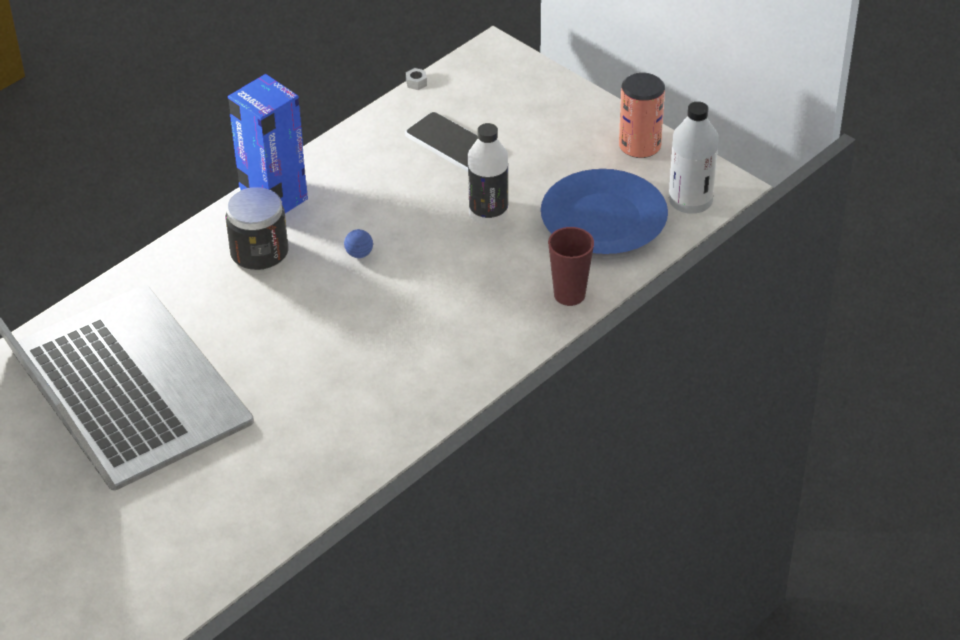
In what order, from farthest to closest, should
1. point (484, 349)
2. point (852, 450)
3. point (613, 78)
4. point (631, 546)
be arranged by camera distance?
point (852, 450) > point (613, 78) > point (631, 546) > point (484, 349)

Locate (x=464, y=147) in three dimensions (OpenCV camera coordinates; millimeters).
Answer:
(-24, -268, 3173)

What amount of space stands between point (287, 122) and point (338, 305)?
280mm

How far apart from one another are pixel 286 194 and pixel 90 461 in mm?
551

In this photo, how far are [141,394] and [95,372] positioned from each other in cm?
8.1

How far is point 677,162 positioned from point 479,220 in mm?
307

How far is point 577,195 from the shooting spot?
3093mm

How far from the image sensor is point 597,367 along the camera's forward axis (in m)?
2.704

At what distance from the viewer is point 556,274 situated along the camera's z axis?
2.895m

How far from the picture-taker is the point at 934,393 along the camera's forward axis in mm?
4075

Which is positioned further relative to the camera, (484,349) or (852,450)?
(852,450)

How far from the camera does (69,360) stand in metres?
2.852

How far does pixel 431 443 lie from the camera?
2.751 meters

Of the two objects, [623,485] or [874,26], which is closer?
[623,485]

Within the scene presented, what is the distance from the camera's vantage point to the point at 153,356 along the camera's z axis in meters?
2.856

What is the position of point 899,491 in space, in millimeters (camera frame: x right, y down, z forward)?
(800, 327, 3896)

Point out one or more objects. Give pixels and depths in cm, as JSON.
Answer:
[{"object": "laptop", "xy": [130, 386], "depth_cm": 281.5}, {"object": "jar", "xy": [256, 228], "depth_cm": 293.5}]

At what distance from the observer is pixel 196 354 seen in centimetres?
285.8
